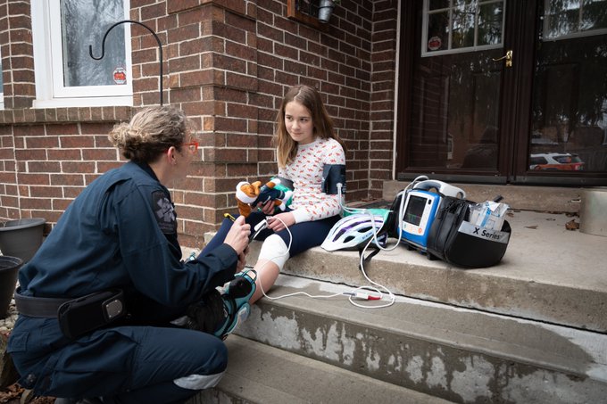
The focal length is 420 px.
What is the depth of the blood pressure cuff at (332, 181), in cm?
261.9
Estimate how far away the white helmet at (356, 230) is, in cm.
256.2
